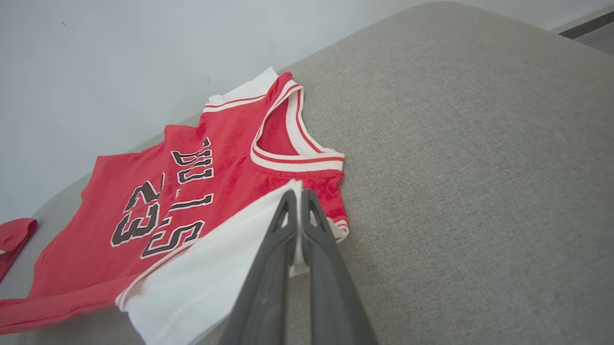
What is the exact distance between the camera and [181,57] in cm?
54.9

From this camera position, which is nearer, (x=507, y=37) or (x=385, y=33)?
(x=507, y=37)

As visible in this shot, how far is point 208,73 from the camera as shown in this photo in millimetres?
582

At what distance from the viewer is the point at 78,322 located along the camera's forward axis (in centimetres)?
23.4

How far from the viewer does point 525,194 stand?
15.4 centimetres

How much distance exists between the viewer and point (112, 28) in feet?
1.598

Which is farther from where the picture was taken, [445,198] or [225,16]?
[225,16]

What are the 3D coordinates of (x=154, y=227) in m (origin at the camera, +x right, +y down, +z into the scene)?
(-0.171, 0.042, 0.260)

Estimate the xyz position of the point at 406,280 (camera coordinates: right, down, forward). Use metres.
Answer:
(0.065, 0.060, 0.155)

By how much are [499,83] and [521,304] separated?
19.2 centimetres

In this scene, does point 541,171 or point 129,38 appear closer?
point 541,171

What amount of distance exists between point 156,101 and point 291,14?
40.4 cm

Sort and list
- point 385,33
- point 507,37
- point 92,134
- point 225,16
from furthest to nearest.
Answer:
1. point 92,134
2. point 225,16
3. point 385,33
4. point 507,37

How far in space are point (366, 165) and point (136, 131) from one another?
28.18 inches

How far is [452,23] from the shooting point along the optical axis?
31.1 cm

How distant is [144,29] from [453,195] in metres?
0.669

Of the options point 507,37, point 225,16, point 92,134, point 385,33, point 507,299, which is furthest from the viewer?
point 92,134

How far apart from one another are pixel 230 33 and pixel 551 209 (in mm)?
626

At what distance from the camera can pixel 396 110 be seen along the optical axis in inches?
9.28

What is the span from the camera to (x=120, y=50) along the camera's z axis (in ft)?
1.702

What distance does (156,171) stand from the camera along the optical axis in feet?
1.092

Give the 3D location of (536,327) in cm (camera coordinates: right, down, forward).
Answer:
(12.5, 7.6, 12.2)

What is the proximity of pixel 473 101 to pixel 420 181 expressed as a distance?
9.9cm
